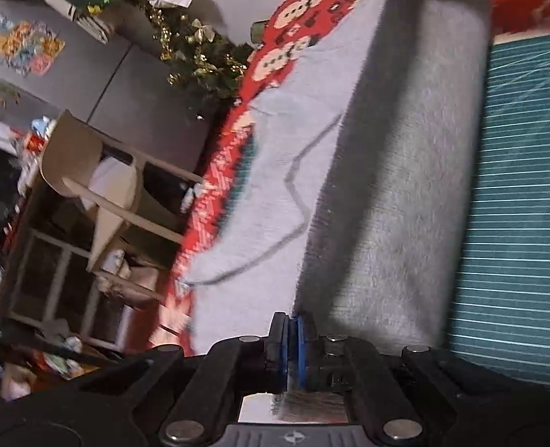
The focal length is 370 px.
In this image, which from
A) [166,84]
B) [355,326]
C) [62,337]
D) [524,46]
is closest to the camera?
[355,326]

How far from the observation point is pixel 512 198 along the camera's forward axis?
7.84 inches

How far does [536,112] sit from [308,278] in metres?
0.200

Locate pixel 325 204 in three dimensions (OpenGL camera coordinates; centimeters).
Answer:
(2.3, 0.9, -16.8)

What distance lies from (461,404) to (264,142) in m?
0.399

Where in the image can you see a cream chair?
[96,177]

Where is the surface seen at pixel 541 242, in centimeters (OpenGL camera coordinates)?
(15.5, -1.0, -17.5)

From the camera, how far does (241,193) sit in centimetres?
42.7

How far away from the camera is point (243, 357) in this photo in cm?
10.0

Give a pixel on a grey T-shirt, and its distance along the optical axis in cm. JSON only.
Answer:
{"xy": [401, 166], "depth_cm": 19.6}

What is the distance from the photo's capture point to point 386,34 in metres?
0.206

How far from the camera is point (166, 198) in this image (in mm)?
1789

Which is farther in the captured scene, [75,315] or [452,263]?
[75,315]

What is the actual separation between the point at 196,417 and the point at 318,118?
1.158 ft

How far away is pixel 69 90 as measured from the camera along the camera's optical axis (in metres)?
1.383

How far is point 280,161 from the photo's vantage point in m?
0.398

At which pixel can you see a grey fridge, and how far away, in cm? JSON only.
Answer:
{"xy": [46, 68], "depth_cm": 130.2}

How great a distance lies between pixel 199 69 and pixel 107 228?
0.826 m

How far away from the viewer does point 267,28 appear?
2.074ft

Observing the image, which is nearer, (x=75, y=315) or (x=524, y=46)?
(x=524, y=46)
